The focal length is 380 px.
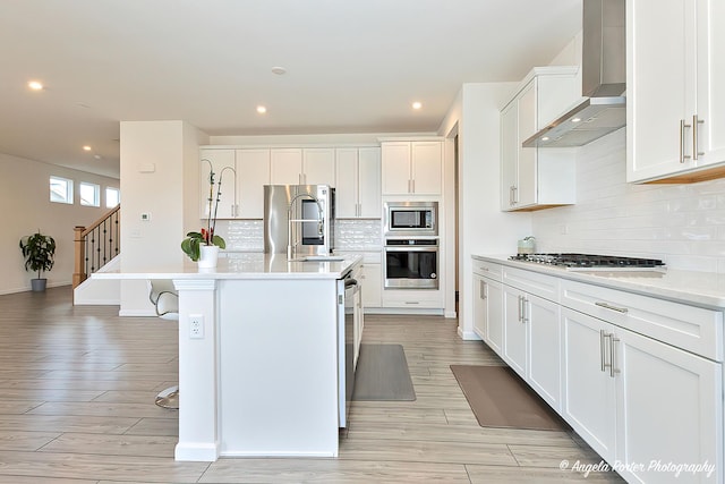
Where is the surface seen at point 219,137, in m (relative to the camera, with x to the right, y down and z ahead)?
(-2.23, -1.62, 5.93)

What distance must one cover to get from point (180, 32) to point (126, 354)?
110 inches

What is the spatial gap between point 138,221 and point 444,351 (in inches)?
171

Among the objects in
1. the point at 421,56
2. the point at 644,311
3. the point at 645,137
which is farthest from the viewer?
the point at 421,56

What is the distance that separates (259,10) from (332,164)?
9.17 ft

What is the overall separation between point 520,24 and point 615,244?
70.2 inches

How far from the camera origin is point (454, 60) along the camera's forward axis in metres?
3.48

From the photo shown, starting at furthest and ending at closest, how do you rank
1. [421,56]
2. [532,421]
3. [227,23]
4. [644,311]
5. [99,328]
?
[99,328] → [421,56] → [227,23] → [532,421] → [644,311]

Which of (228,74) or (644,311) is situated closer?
(644,311)

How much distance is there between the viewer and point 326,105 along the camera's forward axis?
4617 millimetres

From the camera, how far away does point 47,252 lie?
24.7ft

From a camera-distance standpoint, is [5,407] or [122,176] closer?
[5,407]

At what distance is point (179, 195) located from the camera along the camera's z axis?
16.8 feet

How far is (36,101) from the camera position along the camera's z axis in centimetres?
439

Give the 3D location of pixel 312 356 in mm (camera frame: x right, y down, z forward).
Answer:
(-247, 561, 1865)

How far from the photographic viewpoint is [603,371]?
163 centimetres

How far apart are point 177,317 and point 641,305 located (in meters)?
2.35

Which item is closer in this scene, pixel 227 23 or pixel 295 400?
pixel 295 400

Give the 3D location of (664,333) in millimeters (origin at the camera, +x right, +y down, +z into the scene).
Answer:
(1019, 310, 1284)

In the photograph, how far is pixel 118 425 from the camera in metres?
2.18

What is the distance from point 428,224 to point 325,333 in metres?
3.42

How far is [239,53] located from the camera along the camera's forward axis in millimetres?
3322

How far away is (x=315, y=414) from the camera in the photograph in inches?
73.3
